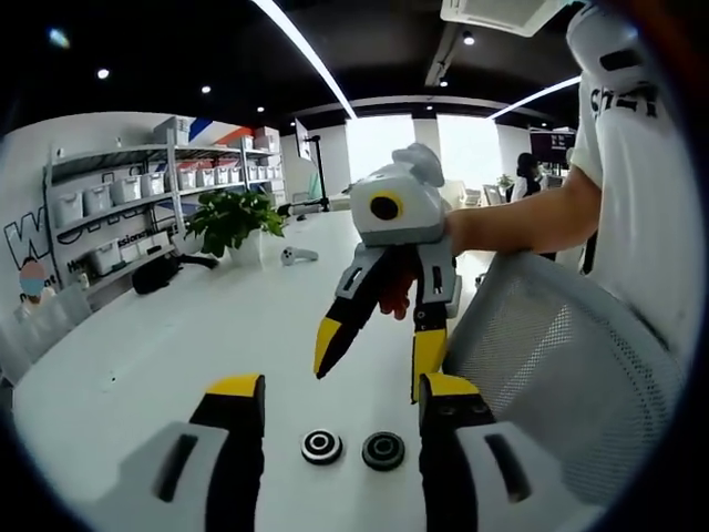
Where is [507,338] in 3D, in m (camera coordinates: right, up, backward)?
(0.194, -0.085, -0.231)

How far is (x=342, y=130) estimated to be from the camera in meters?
5.049

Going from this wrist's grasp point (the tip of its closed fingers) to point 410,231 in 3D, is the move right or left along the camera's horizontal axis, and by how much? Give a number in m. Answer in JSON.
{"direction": "right", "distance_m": 0.046}

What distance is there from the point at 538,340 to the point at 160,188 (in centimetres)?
273.9

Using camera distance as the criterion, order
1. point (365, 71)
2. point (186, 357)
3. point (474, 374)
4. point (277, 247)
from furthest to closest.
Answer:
1. point (365, 71)
2. point (277, 247)
3. point (186, 357)
4. point (474, 374)

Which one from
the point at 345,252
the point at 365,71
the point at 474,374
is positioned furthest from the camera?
the point at 365,71

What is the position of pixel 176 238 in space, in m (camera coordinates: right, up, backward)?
(-0.998, 0.178, -1.072)

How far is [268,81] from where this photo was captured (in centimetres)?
307.4

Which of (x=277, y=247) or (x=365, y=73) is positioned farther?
(x=365, y=73)

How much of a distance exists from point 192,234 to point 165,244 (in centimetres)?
150.1

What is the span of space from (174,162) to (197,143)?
56.12 inches

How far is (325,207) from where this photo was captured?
216.9cm

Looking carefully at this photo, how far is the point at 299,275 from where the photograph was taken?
0.682 meters

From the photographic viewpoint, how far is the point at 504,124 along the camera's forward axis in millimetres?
4270

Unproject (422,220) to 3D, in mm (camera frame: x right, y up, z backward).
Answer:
(57, 39, -176)

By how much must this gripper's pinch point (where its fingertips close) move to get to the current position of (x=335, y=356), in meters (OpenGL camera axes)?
(-0.015, -0.011, -0.063)

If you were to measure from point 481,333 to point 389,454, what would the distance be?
19.8 cm

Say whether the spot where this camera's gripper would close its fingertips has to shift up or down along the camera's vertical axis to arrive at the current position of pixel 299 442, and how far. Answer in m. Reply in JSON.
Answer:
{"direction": "down", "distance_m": 0.136}

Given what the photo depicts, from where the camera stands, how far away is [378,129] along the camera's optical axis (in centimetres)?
493.7

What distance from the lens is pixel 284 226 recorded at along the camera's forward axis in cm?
150.0

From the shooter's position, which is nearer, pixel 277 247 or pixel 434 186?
pixel 434 186

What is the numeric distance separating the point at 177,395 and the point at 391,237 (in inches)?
15.14

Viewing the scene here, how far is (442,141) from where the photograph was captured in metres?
4.818

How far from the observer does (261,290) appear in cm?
60.0

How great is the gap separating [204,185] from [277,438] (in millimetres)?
3004

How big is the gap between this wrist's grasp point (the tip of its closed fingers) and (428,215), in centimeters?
13.0

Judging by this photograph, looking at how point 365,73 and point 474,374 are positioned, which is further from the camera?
point 365,73
